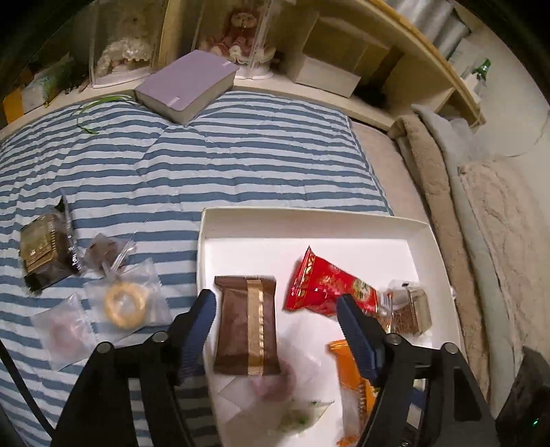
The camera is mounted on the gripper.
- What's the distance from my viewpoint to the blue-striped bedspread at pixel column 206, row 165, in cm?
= 20
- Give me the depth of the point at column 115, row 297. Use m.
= 0.13
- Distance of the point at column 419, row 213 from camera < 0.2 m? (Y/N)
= N
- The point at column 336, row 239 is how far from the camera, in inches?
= 9
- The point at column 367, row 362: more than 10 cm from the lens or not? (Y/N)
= N
